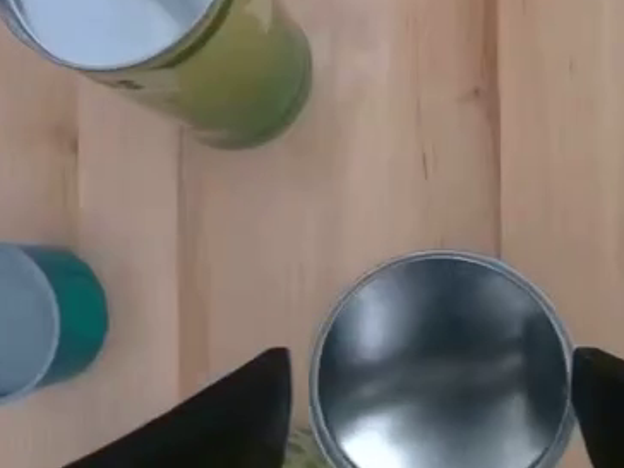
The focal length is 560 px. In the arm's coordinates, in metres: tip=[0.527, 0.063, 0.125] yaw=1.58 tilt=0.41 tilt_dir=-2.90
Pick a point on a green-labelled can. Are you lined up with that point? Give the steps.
Green-labelled can: pixel (7, 319)
Going straight down, the gripper lands at: (443, 354)
Gap right in the image: about -0.175 m
Gap up in the image: about 0.005 m
Image right, in the arm's axes = (cos(yaw), sin(yaw)) = (cos(1.58), sin(1.58)) = (-0.009, 1.000)
Image up, in the arm's axes = (-sin(yaw), cos(yaw)) = (-1.000, -0.009)
Move = gap right * image right + gap up * image up = -0.175 * (-0.009, 1.000) + 0.005 * (-1.000, -0.009) = (-0.003, -0.175) m
Goal = tip + move = (0.527, 0.063) + (-0.003, -0.175) = (0.524, -0.112) m
Distance to move = sqrt((-0.003)^2 + (-0.175)^2) = 0.175 m
Lined up (within 0.02 m)? 0.175 >= 0.02, so no
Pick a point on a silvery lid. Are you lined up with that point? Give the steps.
Silvery lid: pixel (103, 12)
Going straight down, the gripper lands at: (443, 354)
Gap right in the image: about -0.087 m
Gap up in the image: about 0.088 m
Image right, in the arm's axes = (cos(yaw), sin(yaw)) = (cos(1.58), sin(1.58)) = (-0.009, 1.000)
Image up, in the arm's axes = (-sin(yaw), cos(yaw)) = (-1.000, -0.009)
Move = gap right * image right + gap up * image up = -0.087 * (-0.009, 1.000) + 0.088 * (-1.000, -0.009) = (-0.087, -0.088) m
Goal = tip + move = (0.527, 0.063) + (-0.087, -0.088) = (0.440, -0.025) m
Distance to move = sqrt((-0.087)^2 + (-0.088)^2) = 0.124 m
Lined up (within 0.02 m)? 0.124 >= 0.02, so no
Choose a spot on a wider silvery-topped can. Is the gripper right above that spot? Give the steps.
Wider silvery-topped can: pixel (175, 30)
Going straight down, the gripper lands at: (443, 354)
Gap right in the image: about -0.068 m
Gap up in the image: about 0.083 m
Image right, in the arm's axes = (cos(yaw), sin(yaw)) = (cos(1.58), sin(1.58)) = (-0.009, 1.000)
Image up, in the arm's axes = (-sin(yaw), cos(yaw)) = (-1.000, -0.009)
Move = gap right * image right + gap up * image up = -0.068 * (-0.009, 1.000) + 0.083 * (-1.000, -0.009) = (-0.082, -0.069) m
Goal = tip + move = (0.527, 0.063) + (-0.082, -0.069) = (0.445, -0.006) m
Distance to move = sqrt((-0.082)^2 + (-0.069)^2) = 0.107 m
Lined up (within 0.02 m)? 0.107 >= 0.02, so no
